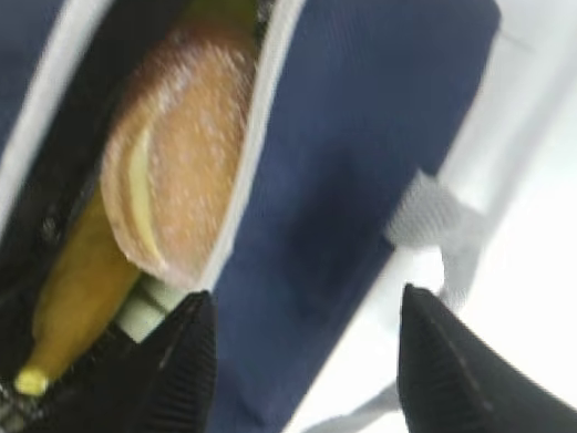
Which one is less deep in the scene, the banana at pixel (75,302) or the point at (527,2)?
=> The banana at pixel (75,302)
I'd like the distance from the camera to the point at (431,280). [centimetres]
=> 30.2 cm
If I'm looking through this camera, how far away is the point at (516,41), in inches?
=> 11.4 in
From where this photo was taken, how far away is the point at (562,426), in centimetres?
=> 6.9 cm
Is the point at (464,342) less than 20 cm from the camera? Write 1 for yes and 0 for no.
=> 1
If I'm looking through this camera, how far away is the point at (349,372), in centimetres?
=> 31.9 cm
